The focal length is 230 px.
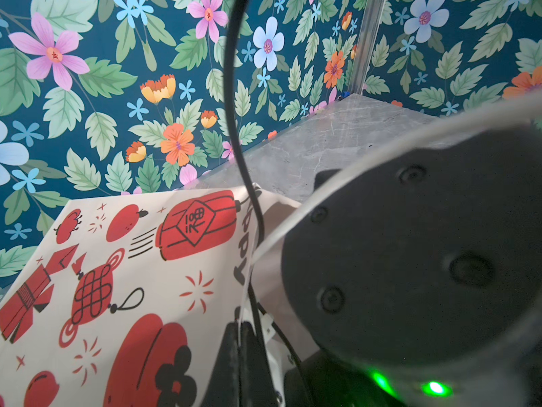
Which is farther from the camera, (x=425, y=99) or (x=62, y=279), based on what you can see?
(x=425, y=99)

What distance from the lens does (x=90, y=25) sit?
10.71 inches

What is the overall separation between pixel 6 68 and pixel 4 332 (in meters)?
0.279

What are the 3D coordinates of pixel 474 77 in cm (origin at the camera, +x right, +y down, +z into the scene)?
(45.6, -26.7, 58.9)

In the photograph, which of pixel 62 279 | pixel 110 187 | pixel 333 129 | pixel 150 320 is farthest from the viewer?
pixel 333 129

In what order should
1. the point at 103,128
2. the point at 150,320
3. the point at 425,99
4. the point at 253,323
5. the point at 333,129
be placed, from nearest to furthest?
the point at 253,323
the point at 150,320
the point at 103,128
the point at 333,129
the point at 425,99

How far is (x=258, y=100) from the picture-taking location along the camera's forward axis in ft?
1.739

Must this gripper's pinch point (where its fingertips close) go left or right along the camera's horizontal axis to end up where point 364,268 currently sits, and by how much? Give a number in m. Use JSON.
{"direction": "right", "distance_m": 0.037}

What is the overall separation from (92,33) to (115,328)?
0.354 metres

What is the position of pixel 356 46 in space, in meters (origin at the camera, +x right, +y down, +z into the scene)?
(0.239, -0.418, 0.692)

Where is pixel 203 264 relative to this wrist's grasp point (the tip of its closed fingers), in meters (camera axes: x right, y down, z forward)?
(-0.026, -0.019, 0.034)

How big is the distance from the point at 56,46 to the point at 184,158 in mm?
242

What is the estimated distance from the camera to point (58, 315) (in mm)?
148

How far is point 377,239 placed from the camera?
65 millimetres

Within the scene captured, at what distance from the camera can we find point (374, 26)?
66.0 centimetres

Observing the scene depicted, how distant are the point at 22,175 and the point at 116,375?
1.151ft

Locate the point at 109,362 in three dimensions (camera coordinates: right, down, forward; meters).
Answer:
(-0.087, 0.081, 0.111)

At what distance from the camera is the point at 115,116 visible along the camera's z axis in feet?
1.105

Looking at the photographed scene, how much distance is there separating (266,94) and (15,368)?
0.556 meters

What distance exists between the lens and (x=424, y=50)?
0.624 m

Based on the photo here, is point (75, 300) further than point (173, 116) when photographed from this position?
No

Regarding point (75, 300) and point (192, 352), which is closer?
point (192, 352)

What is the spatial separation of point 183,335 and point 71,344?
0.090 meters

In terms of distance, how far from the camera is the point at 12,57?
232 mm

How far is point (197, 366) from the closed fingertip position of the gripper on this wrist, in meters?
0.024

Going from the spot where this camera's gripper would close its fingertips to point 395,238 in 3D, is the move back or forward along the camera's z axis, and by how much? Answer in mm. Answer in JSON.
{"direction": "back", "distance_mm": 30}

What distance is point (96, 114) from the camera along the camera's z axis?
0.317 meters
